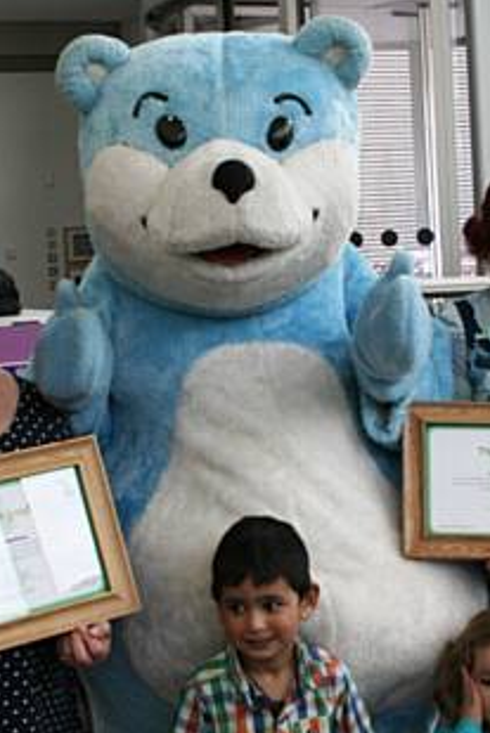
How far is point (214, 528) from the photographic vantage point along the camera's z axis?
7.43 feet

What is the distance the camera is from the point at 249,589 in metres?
2.10

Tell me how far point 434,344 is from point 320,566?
0.42m

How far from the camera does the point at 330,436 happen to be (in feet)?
7.70

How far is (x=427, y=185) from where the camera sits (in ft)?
26.2

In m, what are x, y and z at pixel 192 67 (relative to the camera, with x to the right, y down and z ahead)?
(-0.08, -0.45, 2.34)

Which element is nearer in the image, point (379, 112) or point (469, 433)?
point (469, 433)

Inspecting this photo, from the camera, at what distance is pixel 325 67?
2430 mm

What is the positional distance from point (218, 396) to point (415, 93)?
5884mm

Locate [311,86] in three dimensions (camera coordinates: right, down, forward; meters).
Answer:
(0.10, -0.43, 2.38)

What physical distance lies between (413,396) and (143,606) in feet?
1.69

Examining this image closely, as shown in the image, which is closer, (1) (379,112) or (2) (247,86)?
(2) (247,86)

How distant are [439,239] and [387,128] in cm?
63

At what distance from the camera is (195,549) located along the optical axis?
2.26 m

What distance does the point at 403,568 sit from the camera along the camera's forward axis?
2307 mm

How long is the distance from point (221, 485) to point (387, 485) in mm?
271

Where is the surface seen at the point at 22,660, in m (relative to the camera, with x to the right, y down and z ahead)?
(-0.30, 0.40, 2.11)

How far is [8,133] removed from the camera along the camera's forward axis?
12.7m

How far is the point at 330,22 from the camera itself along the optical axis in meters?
2.42

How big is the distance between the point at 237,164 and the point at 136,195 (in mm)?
174
